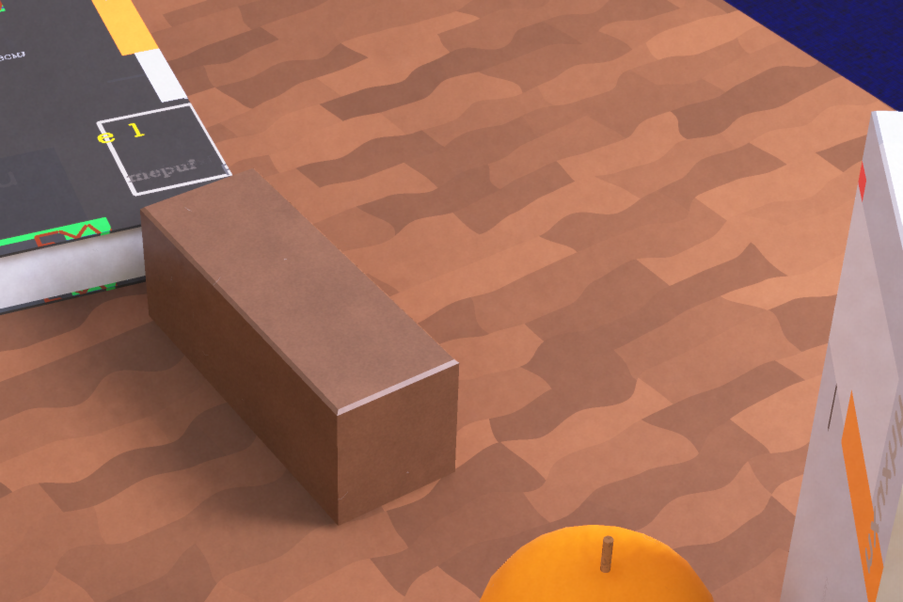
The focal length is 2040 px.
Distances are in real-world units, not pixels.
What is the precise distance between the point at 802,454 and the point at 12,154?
0.913ft

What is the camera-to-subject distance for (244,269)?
602 mm

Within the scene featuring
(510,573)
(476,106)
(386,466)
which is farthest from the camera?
(476,106)

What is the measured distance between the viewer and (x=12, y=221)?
0.652m

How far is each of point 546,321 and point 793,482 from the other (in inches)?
3.99

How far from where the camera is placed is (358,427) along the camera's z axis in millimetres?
563

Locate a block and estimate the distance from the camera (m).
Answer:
(301, 343), 0.577 m

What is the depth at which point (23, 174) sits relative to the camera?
0.672 meters

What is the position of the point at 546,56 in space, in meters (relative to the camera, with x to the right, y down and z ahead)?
(0.037, -0.094, 0.782)

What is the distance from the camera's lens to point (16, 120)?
697 mm

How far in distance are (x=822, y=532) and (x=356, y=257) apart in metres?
0.251

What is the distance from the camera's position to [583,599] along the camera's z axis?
485 millimetres

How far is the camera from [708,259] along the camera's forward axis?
68.6 centimetres

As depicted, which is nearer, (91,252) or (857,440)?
(857,440)

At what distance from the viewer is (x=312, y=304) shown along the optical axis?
590 mm

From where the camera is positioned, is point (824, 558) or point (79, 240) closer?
point (824, 558)

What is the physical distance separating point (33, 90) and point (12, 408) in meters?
0.142

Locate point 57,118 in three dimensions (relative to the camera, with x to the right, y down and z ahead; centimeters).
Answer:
(-13.5, -6.3, 69.9)
